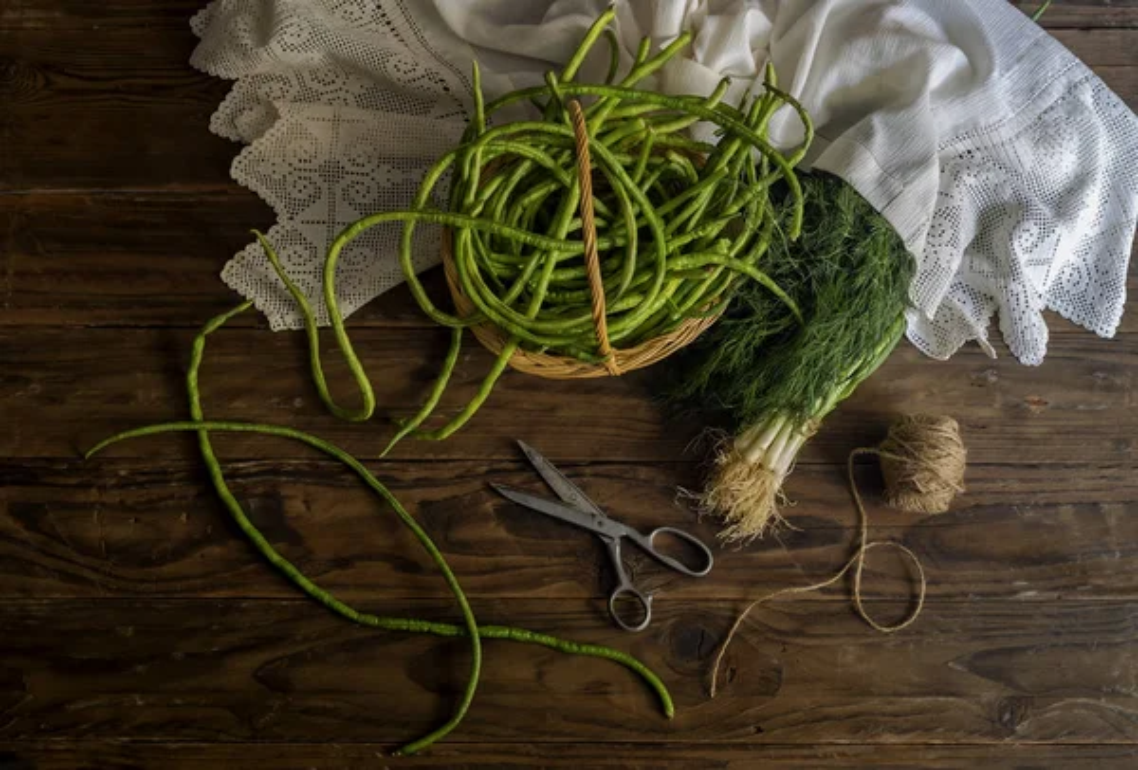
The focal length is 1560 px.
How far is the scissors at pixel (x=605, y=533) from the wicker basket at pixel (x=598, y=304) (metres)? 0.28 metres
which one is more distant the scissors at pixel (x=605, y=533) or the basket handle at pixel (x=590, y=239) I'd go with the scissors.
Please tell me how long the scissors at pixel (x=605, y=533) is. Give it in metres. Roughly 0.21 metres.
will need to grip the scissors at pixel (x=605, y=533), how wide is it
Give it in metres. Around 0.09 metres, I'd say.
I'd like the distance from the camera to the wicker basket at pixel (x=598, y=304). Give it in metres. I'd estimate 1.27 metres.
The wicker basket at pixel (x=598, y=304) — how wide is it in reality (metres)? It measures about 0.24 metres.
